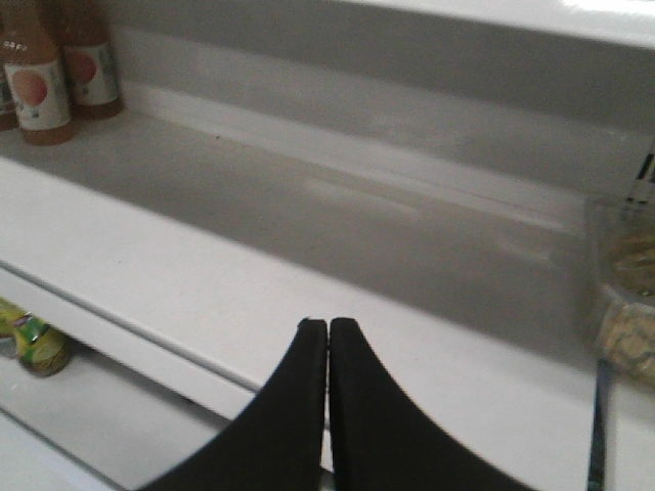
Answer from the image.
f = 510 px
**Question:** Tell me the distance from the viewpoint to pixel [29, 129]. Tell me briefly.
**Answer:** Pixel [29, 129] sits 67.3 centimeters from the camera.

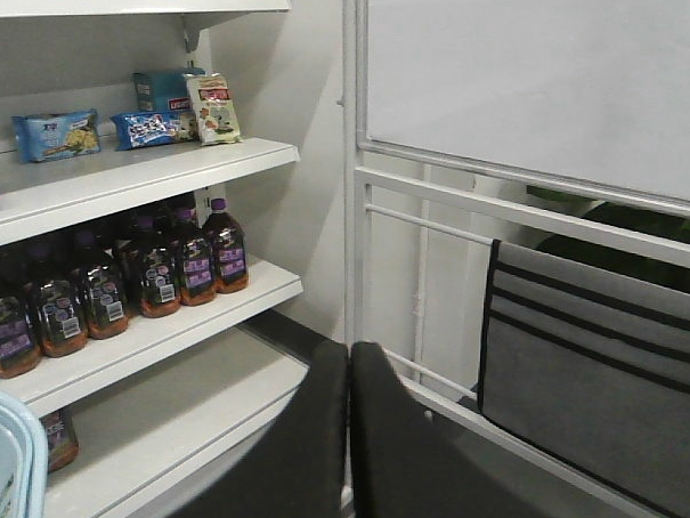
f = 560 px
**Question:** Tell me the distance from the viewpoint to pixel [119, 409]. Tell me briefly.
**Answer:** Pixel [119, 409] sits 124.3 centimeters from the camera.

